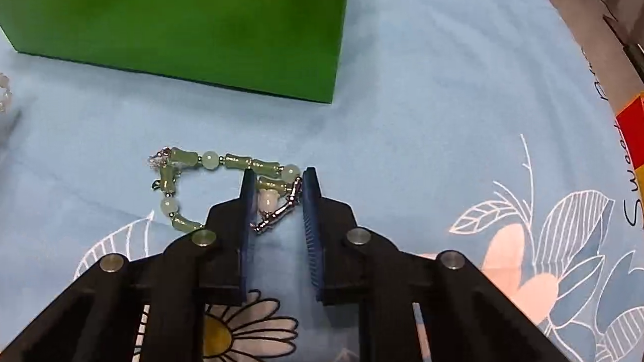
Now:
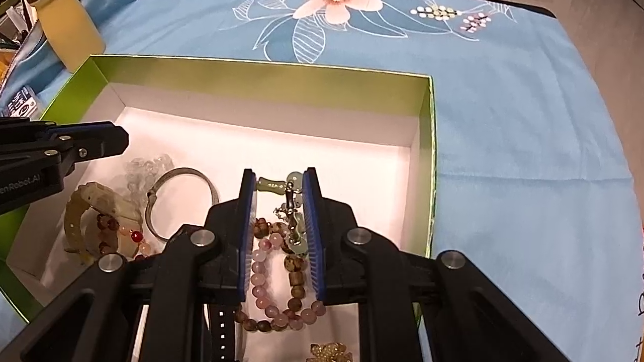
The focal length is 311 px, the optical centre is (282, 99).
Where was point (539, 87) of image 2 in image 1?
out of view
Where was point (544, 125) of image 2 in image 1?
out of view
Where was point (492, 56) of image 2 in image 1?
out of view
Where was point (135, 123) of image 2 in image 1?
out of view
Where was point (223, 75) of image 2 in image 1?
out of view
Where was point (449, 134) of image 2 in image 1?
out of view
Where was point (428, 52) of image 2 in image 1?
out of view
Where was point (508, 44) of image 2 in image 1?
out of view
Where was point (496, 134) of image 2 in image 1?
out of view
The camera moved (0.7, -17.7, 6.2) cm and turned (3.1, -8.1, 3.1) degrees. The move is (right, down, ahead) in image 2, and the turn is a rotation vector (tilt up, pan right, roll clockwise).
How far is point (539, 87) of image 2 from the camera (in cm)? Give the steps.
Same point in image 1: out of view, so can't triangulate
Depth ≈ 22.1 cm
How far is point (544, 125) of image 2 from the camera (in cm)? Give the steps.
Same point in image 1: out of view, so can't triangulate
Depth ≈ 19.6 cm
